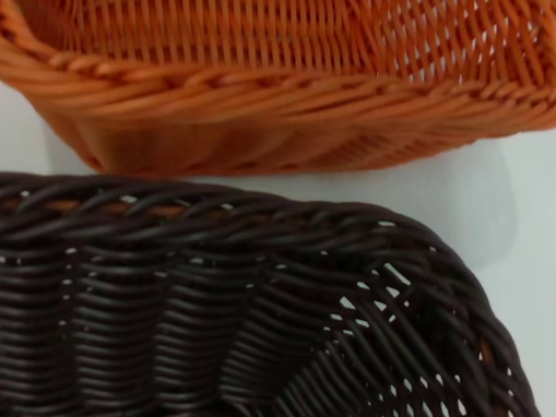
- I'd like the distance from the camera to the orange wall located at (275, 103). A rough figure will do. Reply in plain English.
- That's 18 centimetres.
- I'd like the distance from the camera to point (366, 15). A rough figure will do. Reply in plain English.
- That's 31 centimetres.
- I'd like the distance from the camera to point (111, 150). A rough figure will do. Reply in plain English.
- That's 21 centimetres.
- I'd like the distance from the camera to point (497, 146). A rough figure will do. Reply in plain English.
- That's 33 centimetres.
